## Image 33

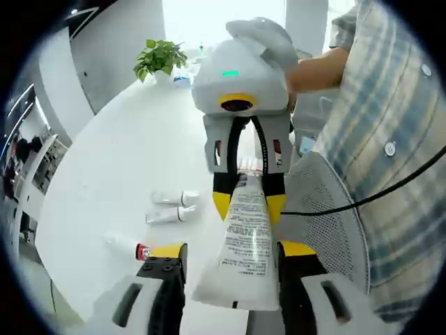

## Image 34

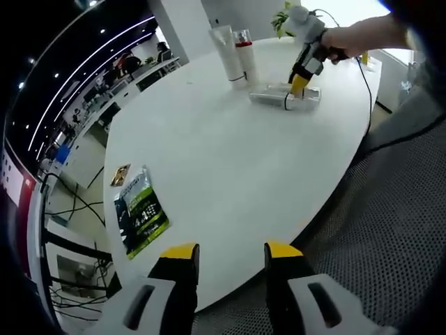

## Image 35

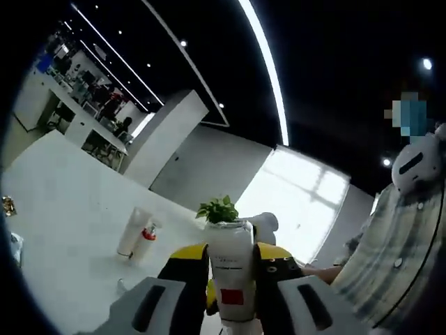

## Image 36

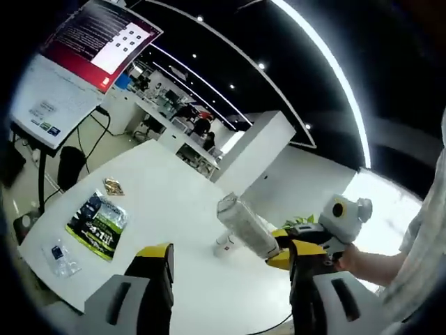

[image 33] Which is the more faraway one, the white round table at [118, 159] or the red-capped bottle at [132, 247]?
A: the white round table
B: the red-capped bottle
A
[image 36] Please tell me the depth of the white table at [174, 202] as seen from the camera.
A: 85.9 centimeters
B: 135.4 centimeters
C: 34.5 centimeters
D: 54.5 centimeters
D
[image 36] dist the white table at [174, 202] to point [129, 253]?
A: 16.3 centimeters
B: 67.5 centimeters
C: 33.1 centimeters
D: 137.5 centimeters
C
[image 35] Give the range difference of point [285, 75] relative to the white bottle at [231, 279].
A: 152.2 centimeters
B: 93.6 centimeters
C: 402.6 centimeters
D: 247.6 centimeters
A
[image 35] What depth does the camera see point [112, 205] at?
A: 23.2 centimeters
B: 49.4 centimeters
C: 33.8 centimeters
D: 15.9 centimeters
B
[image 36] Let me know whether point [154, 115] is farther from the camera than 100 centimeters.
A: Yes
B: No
A
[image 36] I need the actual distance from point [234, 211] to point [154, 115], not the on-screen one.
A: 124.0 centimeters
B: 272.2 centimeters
B
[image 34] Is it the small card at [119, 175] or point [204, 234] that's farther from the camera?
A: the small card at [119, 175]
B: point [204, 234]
A
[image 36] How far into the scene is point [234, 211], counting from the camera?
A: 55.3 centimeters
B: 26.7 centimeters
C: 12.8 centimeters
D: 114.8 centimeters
C
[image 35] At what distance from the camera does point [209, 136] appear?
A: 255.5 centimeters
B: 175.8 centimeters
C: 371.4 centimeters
C
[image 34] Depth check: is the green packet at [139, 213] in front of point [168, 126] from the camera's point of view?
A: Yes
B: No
A
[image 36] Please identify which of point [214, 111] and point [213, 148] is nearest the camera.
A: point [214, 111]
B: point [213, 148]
B
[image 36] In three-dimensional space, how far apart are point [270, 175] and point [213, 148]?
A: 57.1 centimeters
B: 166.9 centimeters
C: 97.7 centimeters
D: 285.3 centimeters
B
